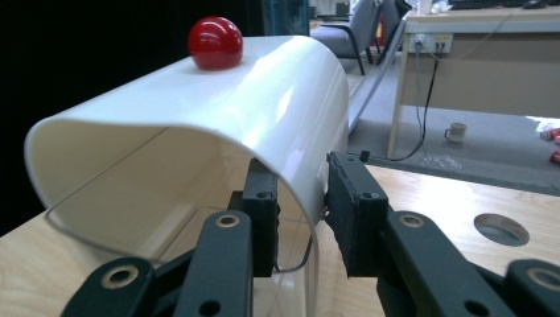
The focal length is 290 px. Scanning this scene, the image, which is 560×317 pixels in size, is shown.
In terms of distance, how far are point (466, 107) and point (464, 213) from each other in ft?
4.04

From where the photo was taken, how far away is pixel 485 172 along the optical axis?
60.79 inches

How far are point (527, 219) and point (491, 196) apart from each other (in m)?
0.04

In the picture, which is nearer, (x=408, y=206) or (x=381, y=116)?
(x=408, y=206)

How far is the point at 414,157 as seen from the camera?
169.2 cm

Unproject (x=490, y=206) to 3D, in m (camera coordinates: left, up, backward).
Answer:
(-0.256, -0.059, -0.346)

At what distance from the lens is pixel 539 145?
1726 mm

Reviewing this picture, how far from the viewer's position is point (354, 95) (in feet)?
8.23

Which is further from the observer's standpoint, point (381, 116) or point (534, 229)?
point (381, 116)

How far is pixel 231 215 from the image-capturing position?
72mm

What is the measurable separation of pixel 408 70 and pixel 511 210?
118.1 centimetres

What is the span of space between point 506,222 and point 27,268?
21.07 inches

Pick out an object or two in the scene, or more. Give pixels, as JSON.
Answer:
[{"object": "white cover", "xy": [264, 107]}, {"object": "red knob", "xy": [214, 44]}]

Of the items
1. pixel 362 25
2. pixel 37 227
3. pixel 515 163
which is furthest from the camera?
pixel 362 25

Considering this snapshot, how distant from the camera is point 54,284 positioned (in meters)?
0.29

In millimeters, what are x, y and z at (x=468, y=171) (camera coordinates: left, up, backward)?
(-1036, -71, -1565)

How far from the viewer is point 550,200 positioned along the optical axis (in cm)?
34.8

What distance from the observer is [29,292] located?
0.938 feet
